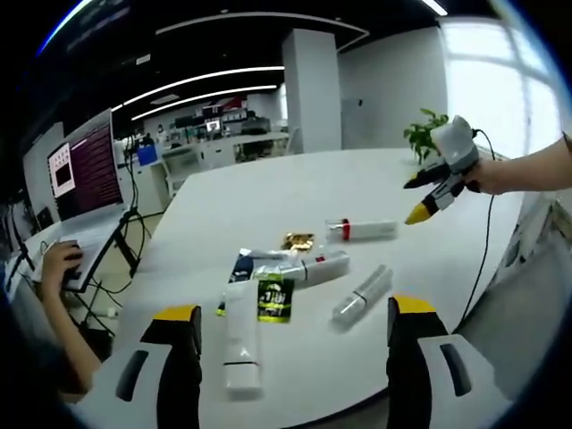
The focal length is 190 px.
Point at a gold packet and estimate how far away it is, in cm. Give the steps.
Pixel: (298, 240)
Edges: (283, 242), (313, 242)
Apparent size = 313 - 283 = 30 px
True size ≈ 6.4 cm
Depth = focal length · true size / apparent size = 190 · 6.4 / 30 = 40.5 cm
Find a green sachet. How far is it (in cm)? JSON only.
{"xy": [274, 299], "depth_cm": 27.8}
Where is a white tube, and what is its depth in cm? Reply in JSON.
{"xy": [241, 343], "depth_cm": 19.4}
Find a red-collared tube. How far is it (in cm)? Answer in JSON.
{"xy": [362, 230], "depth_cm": 38.5}
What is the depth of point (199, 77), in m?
3.522
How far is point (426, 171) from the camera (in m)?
0.302
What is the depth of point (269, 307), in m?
0.267
